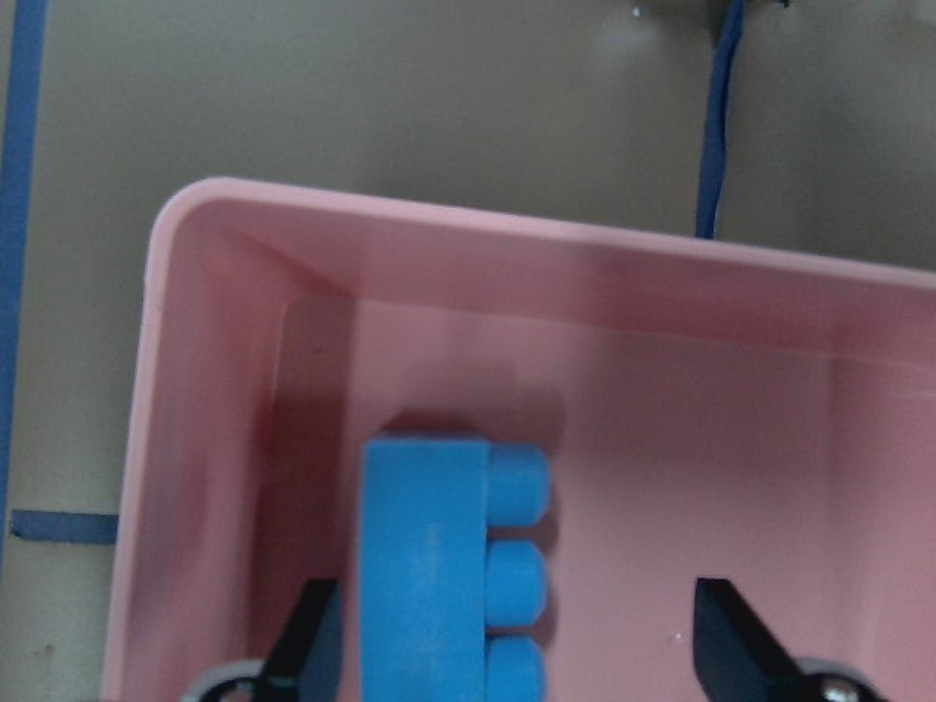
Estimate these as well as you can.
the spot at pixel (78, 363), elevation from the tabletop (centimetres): 0
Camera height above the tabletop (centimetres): 25
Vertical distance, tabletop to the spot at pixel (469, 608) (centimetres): 4
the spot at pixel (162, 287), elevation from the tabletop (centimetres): 10
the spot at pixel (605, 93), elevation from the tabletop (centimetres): 0
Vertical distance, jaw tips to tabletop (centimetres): 9
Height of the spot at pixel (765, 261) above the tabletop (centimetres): 10
